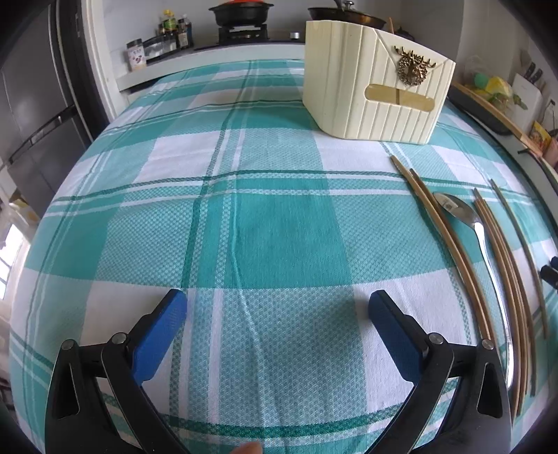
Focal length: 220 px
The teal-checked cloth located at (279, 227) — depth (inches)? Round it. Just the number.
5

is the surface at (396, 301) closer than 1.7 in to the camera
No

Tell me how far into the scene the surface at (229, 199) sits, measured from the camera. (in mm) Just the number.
153

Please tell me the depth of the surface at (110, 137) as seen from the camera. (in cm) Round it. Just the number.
24

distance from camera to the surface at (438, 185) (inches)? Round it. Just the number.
7

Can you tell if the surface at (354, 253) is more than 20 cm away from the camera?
No

